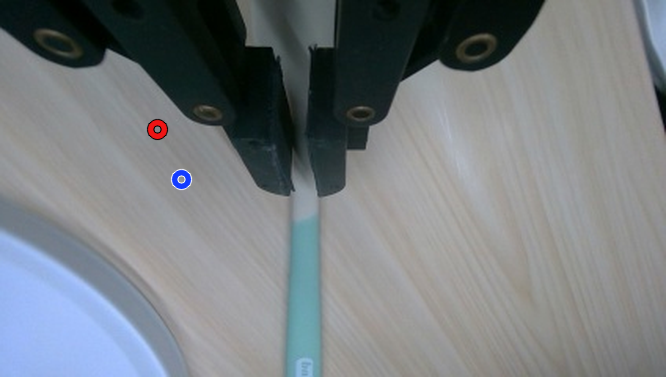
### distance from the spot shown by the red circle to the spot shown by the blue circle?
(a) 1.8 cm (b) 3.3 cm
a

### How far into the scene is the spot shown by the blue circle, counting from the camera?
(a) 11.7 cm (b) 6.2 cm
a

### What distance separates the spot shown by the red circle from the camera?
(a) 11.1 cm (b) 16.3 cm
a

